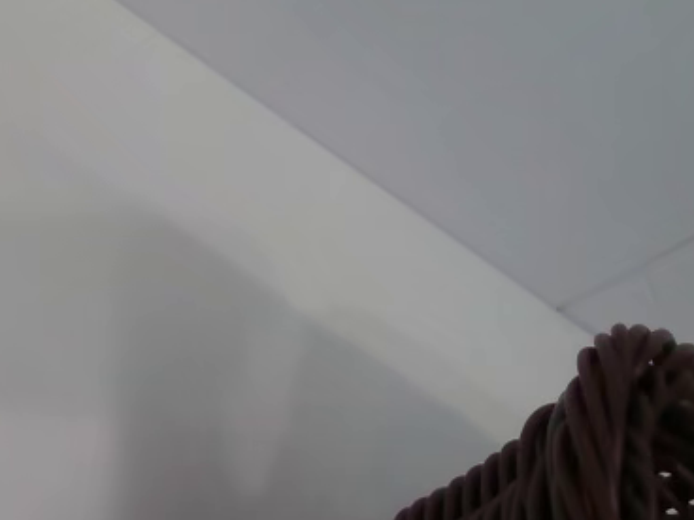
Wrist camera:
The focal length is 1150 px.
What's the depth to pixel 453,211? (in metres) 0.522m
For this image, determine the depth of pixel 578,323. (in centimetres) 59.8cm
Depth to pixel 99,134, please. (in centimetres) 36.7cm
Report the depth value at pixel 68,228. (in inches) 13.1in
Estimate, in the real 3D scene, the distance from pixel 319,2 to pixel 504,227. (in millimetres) 158mm
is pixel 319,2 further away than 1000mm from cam no
